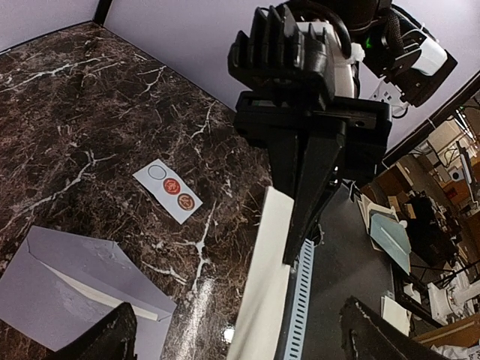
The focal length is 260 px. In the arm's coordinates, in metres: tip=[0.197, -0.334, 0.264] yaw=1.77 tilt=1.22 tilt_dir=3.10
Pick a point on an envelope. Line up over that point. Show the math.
Envelope: pixel (64, 280)
Spot straight below the gripper: (127, 344)
Error right in the image ≈ -0.094 m
Error up in the image ≈ 0.057 m
Image right, in the arm's axes = (cos(yaw), sin(yaw)) = (cos(1.77), sin(1.77)) = (-0.198, 0.980)
Image up, in the arm's axes = (-sin(yaw), cos(yaw)) = (-0.980, -0.198)
Move = error right × image right + error up × image up = -0.094 × (-0.198, 0.980) + 0.057 × (-0.980, -0.198) = (-0.037, -0.103) m
Goal = tip + move = (0.197, -0.334) + (-0.037, -0.103) = (0.160, -0.437) m
Distance to move = √((-0.037)² + (-0.103)²) = 0.109 m
Already lined up (within 0.02 m)? 0.109 ≥ 0.02, so no
